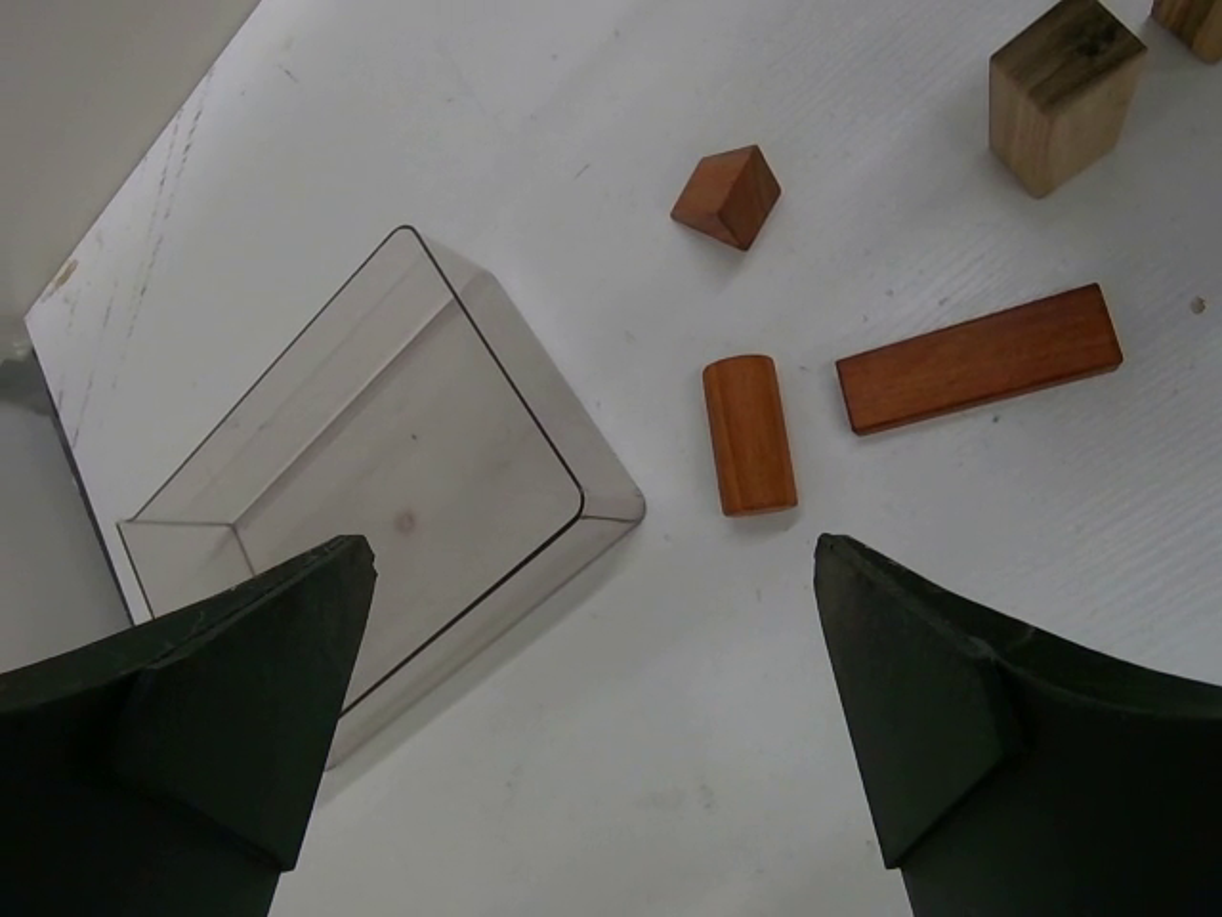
To get the free tan block near 1062,81 more centred, should the arm rotate the camera a bit right? Answer in JSON.
=> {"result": "yes"}
If a gripper meant to grasp the rightmost of the free tan block near 1062,81 or the cylinder near 753,459 in the image slipped onto the other one, which did it end up grasping? Answer in JSON.
=> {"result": "the cylinder"}
